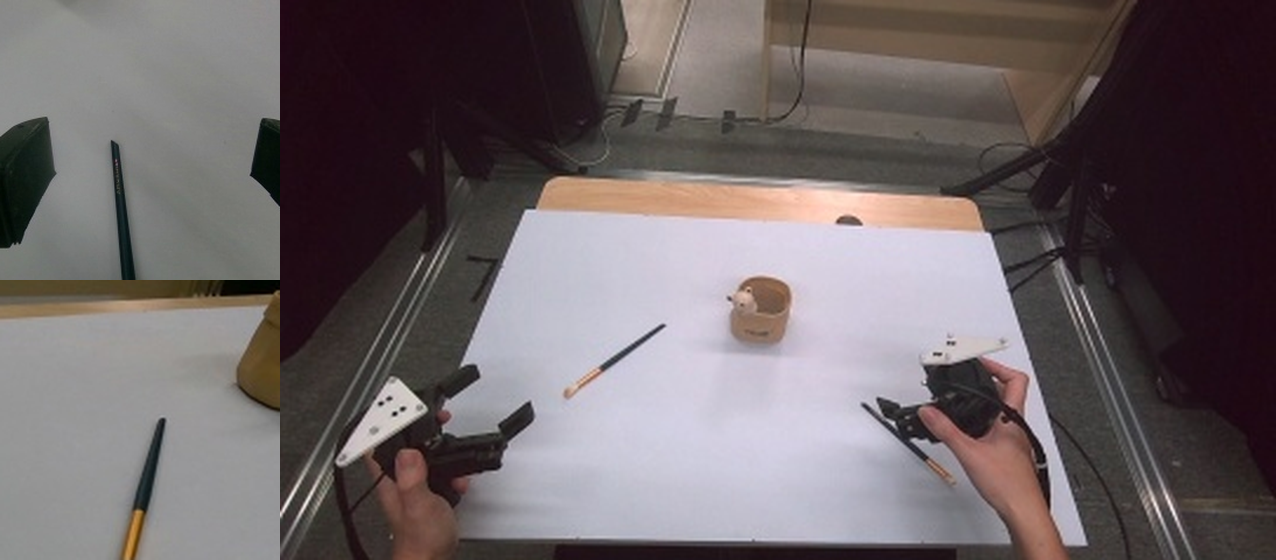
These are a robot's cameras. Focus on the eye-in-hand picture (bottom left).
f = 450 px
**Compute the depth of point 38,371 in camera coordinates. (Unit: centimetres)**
35.2 centimetres

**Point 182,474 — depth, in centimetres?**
26.9 centimetres

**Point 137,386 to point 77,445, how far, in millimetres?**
107 millimetres

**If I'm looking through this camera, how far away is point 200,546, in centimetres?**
21.9 centimetres

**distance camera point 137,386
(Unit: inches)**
14.3 inches

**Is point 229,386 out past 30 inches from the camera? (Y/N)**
N

